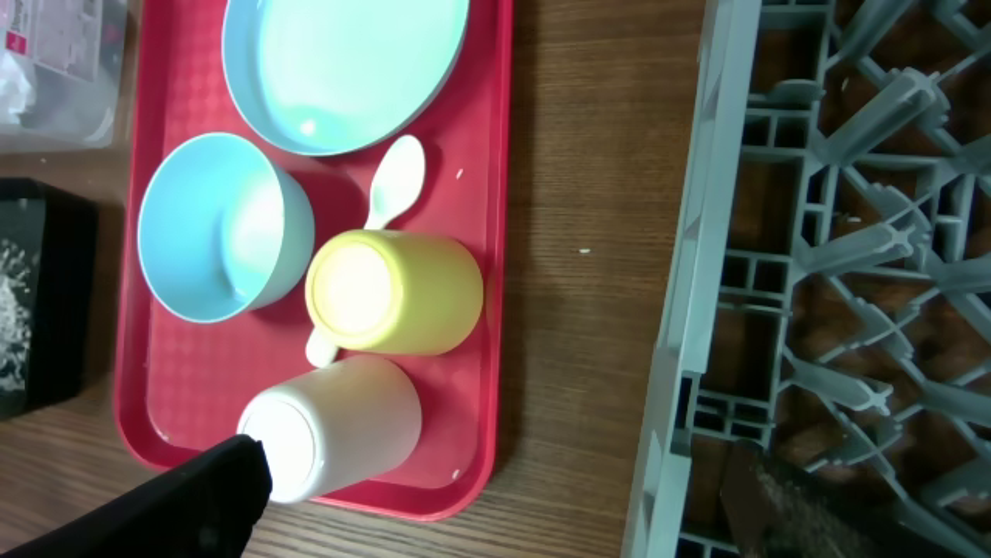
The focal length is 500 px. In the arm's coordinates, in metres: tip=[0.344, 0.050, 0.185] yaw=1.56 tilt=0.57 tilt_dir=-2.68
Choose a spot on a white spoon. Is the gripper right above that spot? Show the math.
White spoon: at (400, 175)
Where the gripper would land: (588, 366)
Offset right in the image: about -0.112 m
Offset up in the image: about 0.112 m
Image right, in the arm's axes = (cos(yaw), sin(yaw)) = (cos(1.56), sin(1.56)) = (0.011, 1.000)
Image up, in the arm's axes = (-sin(yaw), cos(yaw)) = (-1.000, 0.011)
Move = offset right * image right + offset up * image up = -0.112 * (0.011, 1.000) + 0.112 * (-1.000, 0.011) = (-0.113, -0.111) m
Target = tip + move = (0.344, 0.050) + (-0.113, -0.111) = (0.231, -0.061) m
Distance to move = sqrt((-0.113)^2 + (-0.111)^2) = 0.158 m
Lined up (within 0.02 m)? 0.158 >= 0.02, so no
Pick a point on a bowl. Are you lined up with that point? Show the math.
Bowl: at (225, 219)
Where the gripper would land: (588, 366)
Offset right in the image: about -0.252 m
Offset up in the image: about 0.092 m
Image right, in the arm's axes = (cos(yaw), sin(yaw)) = (cos(1.56), sin(1.56)) = (0.011, 1.000)
Image up, in the arm's axes = (-sin(yaw), cos(yaw)) = (-1.000, 0.011)
Move = offset right * image right + offset up * image up = -0.252 * (0.011, 1.000) + 0.092 * (-1.000, 0.011) = (-0.095, -0.251) m
Target = tip + move = (0.344, 0.050) + (-0.095, -0.251) = (0.249, -0.201) m
Distance to move = sqrt((-0.095)^2 + (-0.251)^2) = 0.268 m
Lined up (within 0.02 m)? 0.268 >= 0.02, so no
